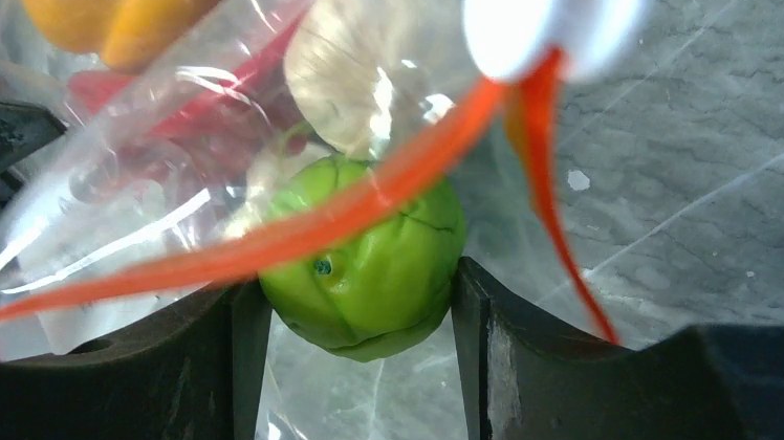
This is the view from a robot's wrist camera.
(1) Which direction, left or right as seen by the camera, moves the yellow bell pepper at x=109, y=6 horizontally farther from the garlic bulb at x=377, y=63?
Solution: Left
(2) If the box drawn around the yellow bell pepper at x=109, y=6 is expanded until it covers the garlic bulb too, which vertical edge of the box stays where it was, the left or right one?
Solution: Left
